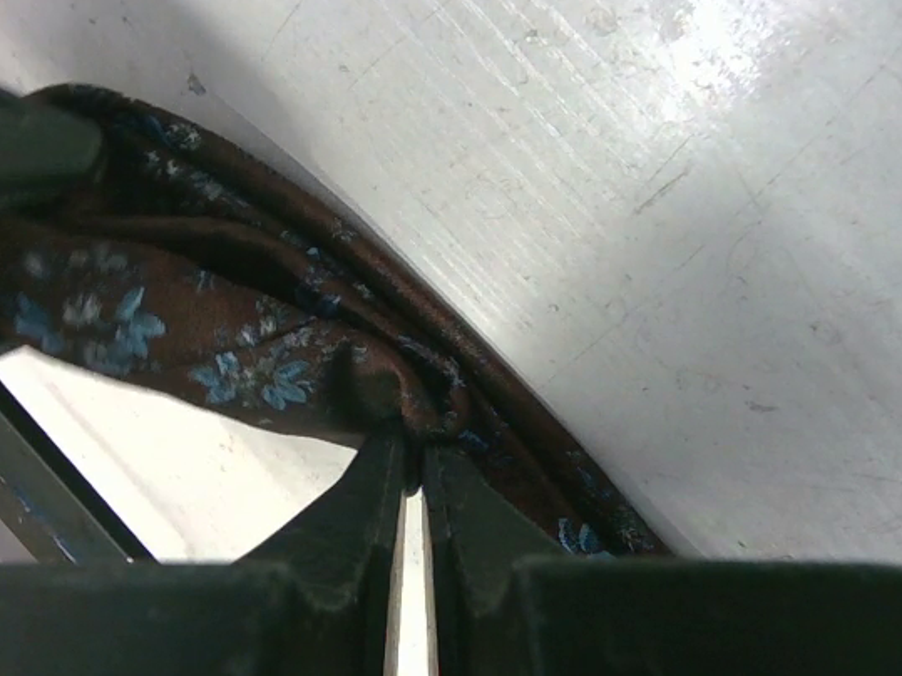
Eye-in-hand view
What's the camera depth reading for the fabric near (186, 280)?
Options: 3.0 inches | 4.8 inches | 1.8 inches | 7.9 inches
4.8 inches
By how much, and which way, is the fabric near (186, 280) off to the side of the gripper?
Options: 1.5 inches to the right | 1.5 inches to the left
1.5 inches to the left
